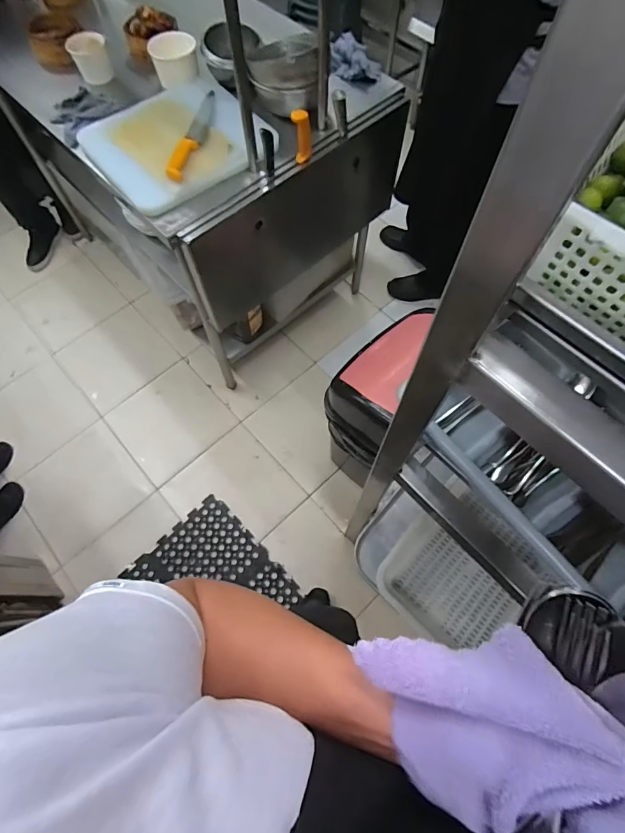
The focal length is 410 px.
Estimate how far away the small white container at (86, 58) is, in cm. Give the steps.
Opposite edges: (77, 32), (107, 84)
Physical size across the line of sight ≈ 16.0 cm
Apparent size = √((107 - 77)² + (84 - 32)²) = 60 px
Distance = focal length × physical size / apparent size = 410 × 16.0 / 60 = 109.3 cm
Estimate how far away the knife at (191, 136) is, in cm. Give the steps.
Opposite edges: (214, 92), (166, 175)
Physical size across the line of sight ≈ 22.9 cm
Apparent size = √((214 - 166)² + (175 - 92)²) = 96 px
Distance = focal length × physical size / apparent size = 410 × 22.9 / 96 = 97.8 cm
